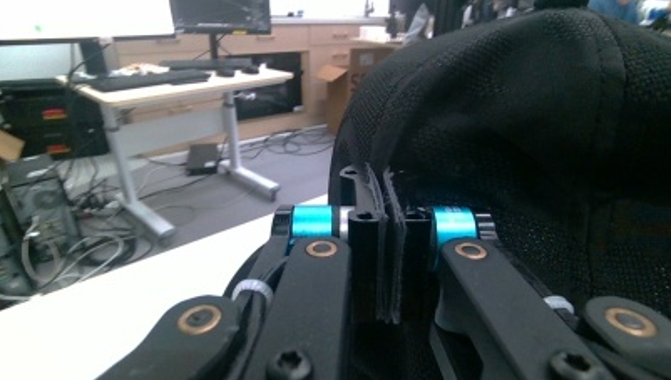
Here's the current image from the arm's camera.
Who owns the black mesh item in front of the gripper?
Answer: Can't tell from the photo.
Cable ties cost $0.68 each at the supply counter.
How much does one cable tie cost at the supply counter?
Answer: One cable tie costs $0.68.
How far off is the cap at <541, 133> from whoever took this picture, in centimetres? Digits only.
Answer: 12.5
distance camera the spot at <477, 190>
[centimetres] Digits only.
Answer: 12.2
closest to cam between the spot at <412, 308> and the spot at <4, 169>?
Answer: spot at <412, 308>
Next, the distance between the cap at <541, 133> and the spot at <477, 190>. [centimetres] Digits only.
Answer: 3.1
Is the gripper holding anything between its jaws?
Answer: No, the jaws look closed together with nothing clearly held between them.
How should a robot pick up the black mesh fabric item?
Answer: Pinch an edge of the fabric gently and lift slowly so the mesh doesn't snag or tear.
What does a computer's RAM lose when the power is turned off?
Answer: The data stored in it.
